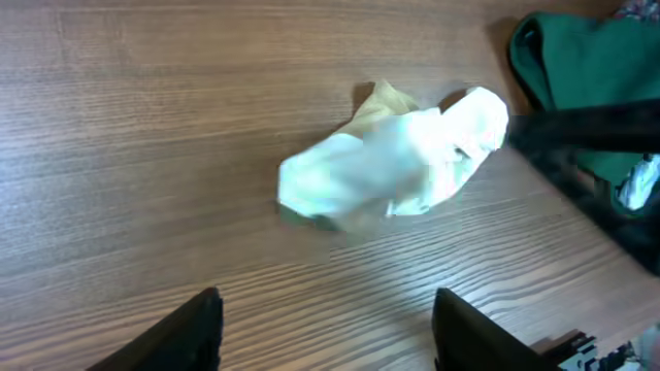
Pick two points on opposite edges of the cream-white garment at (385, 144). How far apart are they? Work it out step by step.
Physical size ≈ 13.2 cm
Endpoints: (358, 112), (435, 204)
Apparent size = √((435 − 358)² + (204 − 112)²) = 120 px
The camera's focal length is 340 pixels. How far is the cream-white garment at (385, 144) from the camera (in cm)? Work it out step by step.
Distance from the camera = focal length × physical size ÷ apparent size = 340 × 13.2 ÷ 120 = 37.4 cm
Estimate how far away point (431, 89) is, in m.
0.38
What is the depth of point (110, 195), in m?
0.26
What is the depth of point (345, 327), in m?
0.34
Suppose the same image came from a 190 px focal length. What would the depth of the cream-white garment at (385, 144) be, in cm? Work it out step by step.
Distance from the camera = focal length × physical size ÷ apparent size = 190 × 13.2 ÷ 120 = 20.9 cm
